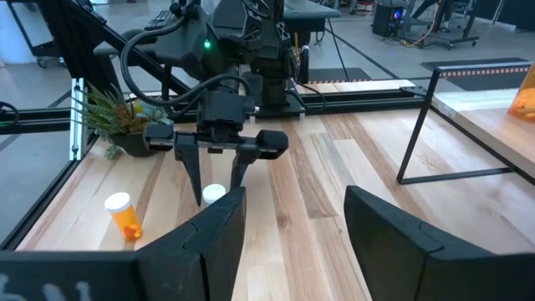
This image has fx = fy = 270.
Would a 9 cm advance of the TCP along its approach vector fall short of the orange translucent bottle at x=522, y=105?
yes

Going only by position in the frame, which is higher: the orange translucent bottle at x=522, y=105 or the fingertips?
the orange translucent bottle at x=522, y=105

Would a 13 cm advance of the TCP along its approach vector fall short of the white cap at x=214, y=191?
yes

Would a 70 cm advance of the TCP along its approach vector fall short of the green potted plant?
no

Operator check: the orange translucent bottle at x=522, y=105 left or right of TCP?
right

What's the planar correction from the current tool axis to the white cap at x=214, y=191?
7.8 cm left / 10.0 cm down

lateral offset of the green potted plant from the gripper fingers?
24.3 cm left

